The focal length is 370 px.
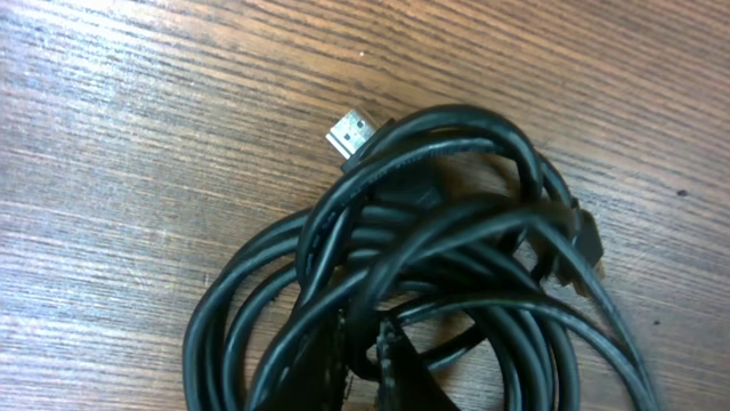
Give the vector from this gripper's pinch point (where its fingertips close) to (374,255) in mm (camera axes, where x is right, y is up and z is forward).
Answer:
(4, 20, 10)

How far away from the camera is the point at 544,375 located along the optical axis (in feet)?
0.382

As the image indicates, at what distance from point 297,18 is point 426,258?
7.5 cm

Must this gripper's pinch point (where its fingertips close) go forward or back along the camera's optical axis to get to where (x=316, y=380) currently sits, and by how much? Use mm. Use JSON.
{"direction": "back", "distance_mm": 32}

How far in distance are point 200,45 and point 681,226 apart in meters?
0.175

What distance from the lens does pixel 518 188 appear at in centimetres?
12.2

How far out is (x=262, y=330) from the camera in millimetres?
120

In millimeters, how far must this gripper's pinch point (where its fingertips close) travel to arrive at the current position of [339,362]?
15

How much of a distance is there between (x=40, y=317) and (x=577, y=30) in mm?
187

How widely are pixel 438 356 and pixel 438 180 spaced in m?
0.061

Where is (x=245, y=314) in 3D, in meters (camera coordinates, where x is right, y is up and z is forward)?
(-0.037, -0.033, 0.114)

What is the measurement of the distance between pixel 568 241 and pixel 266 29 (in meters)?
0.108

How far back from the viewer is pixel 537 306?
10.8 centimetres

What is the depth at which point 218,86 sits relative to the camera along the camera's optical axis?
0.103m

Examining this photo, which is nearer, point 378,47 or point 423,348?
point 378,47

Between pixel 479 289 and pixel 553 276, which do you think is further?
pixel 553 276

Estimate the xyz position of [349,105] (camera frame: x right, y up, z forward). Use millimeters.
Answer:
(-5, 30, 110)

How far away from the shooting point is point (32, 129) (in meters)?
0.099

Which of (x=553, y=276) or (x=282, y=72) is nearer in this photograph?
(x=282, y=72)

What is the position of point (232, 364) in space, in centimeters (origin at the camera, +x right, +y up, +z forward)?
(-4.2, -5.0, 11.7)

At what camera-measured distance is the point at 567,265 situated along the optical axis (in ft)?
0.385

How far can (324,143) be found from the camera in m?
0.111

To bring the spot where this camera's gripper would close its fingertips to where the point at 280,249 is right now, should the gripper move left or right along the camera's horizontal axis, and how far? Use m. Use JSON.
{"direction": "left", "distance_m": 0.024}

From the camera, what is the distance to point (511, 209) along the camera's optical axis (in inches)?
4.02

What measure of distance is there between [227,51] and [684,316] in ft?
0.632
